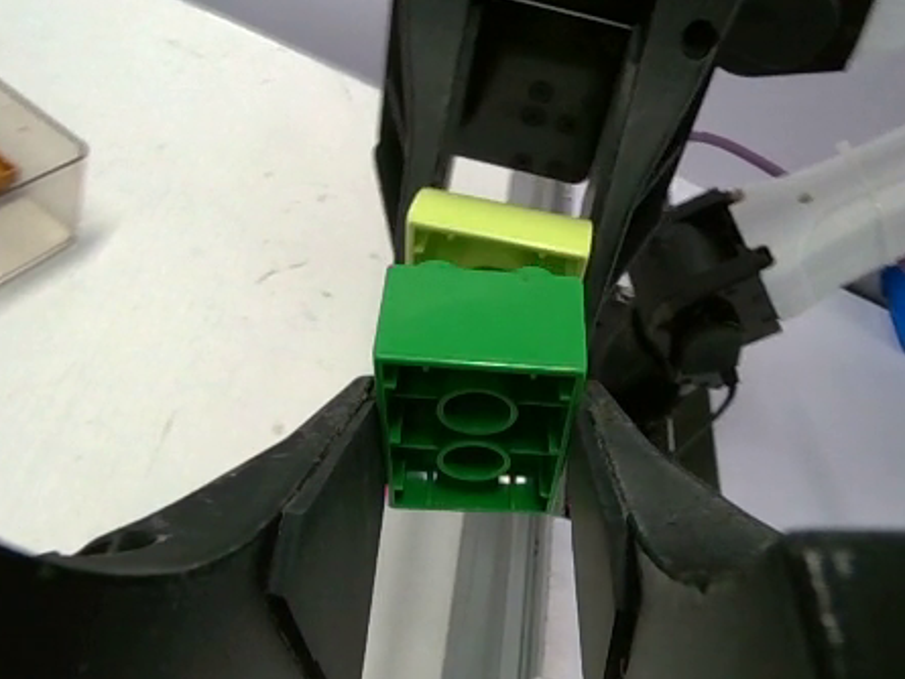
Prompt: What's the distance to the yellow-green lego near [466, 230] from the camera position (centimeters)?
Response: 13.5 cm

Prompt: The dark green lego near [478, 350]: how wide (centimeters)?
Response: 3.1 cm

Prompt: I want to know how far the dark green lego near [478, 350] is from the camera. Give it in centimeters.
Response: 11.7 cm

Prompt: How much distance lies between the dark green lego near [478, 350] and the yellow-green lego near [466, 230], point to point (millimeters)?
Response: 26 mm

